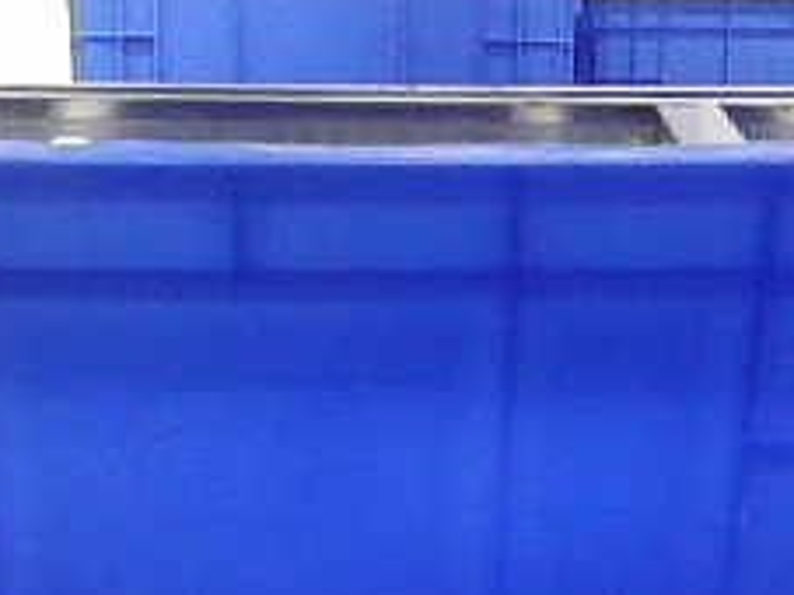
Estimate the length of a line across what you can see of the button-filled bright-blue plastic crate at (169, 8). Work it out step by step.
Physical size ≈ 41.1 cm
Edge pixels: (70, 7), (571, 13)
Apparent size = sqrt((571 - 70)^2 + (13 - 7)^2) = 501 px
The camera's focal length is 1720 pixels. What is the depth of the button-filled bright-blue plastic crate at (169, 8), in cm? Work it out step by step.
Depth = focal length * physical size / apparent size = 1720 * 41.1 / 501 = 141.1 cm
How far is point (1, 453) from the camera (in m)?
0.454
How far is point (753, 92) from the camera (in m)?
1.122
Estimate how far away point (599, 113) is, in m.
1.093
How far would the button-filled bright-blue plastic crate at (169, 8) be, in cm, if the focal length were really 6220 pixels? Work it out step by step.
Depth = focal length * physical size / apparent size = 6220 * 41.1 / 501 = 510.3 cm
